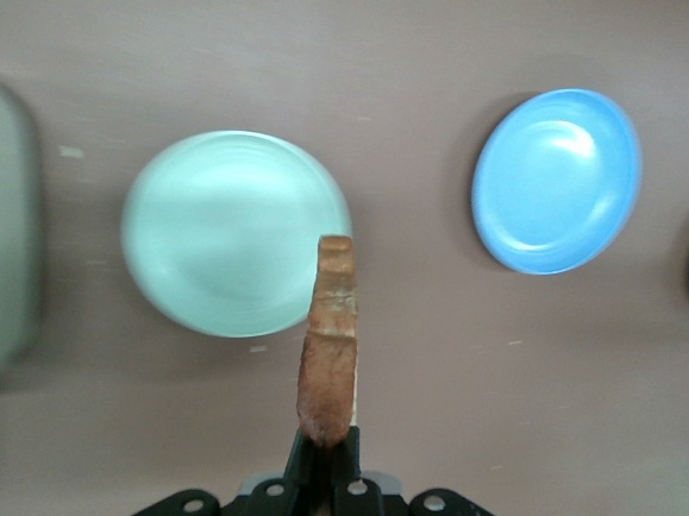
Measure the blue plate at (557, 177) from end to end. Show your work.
Physical size ~ 20.2 cm
Edges: (516, 269), (596, 93)
Size in pixels = sqrt((596 - 516)**2 + (269 - 93)**2) = 193 px
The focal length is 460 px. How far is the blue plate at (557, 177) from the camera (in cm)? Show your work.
Depth = focal length * physical size / size in pixels = 460 * 20.2 / 193 = 48.1 cm
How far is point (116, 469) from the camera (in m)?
0.507
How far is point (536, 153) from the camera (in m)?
0.497
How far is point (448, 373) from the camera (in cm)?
57.0
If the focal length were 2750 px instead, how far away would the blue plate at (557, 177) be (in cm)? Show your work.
Depth = focal length * physical size / size in pixels = 2750 * 20.2 / 193 = 287.8 cm
